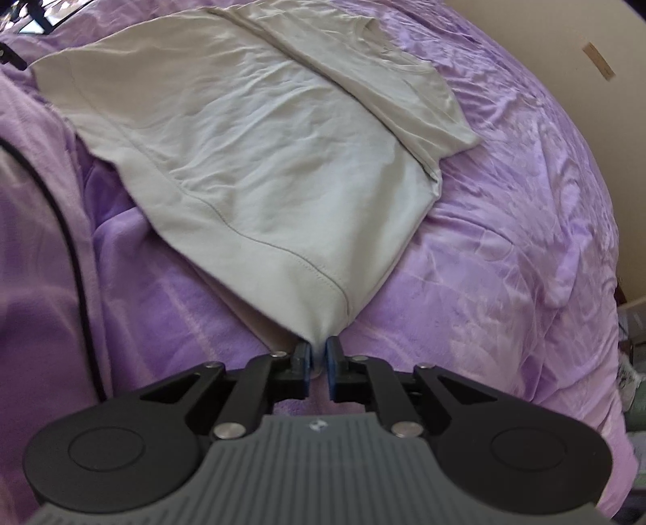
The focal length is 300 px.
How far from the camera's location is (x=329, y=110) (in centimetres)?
35.3

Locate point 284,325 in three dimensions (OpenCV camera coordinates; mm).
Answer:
(-16, 26, 145)

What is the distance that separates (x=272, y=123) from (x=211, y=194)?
0.123 meters

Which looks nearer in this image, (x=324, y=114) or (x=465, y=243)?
(x=465, y=243)

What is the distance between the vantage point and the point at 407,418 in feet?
0.198

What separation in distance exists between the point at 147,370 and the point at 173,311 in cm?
3.9

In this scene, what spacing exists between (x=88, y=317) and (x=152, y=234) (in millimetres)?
93

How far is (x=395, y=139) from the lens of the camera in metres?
0.382

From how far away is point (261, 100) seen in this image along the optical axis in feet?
1.053

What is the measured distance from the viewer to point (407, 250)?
0.260 m

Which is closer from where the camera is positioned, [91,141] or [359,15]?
[91,141]

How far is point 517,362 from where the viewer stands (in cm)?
25.4

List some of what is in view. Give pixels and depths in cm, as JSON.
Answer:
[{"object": "pale beige cotton T-shirt", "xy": [250, 153], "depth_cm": 29.0}, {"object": "wrinkled purple patterned bed cover", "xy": [504, 242], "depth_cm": 30.3}]

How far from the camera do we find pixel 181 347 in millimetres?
147

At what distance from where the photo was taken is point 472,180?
0.376 meters

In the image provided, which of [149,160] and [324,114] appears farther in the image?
[324,114]

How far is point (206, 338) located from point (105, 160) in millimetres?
181

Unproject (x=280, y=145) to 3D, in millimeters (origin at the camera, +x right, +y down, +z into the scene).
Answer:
(-40, -135, 304)
